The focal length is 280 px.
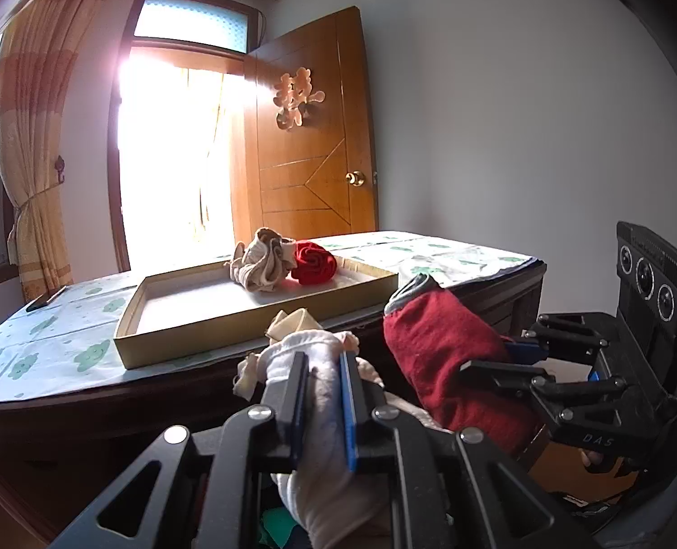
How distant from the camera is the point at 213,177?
2.20 meters

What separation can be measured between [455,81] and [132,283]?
1.28m

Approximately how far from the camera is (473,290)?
1.236 ft

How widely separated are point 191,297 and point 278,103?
1.29m

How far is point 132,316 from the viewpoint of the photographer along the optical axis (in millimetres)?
247

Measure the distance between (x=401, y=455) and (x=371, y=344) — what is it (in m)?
0.21

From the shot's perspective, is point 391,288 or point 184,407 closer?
point 184,407

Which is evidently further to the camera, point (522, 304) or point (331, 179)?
point (331, 179)

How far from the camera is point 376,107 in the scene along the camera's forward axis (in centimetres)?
108.2

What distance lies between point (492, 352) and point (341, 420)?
13.4 centimetres

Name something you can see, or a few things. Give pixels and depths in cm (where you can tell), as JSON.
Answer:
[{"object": "red underwear", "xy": [314, 264], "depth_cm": 38.4}, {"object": "pale pink underwear", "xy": [332, 500], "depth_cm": 7.4}, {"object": "beige underwear", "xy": [260, 266], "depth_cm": 34.2}, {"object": "cloth-covered table", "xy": [39, 356]}, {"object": "dark phone", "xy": [46, 300]}, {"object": "shallow gold tray", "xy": [251, 316], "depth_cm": 22.5}]

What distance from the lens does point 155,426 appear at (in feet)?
0.55

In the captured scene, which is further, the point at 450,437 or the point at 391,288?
the point at 391,288

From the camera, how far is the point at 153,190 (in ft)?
6.07

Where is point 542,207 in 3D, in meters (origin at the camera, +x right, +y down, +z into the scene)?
(0.757, -0.261, 0.801)

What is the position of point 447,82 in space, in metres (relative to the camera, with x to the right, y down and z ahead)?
(0.457, -0.804, 0.878)

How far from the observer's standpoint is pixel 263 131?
134.0cm

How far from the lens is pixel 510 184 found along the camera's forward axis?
0.86 meters
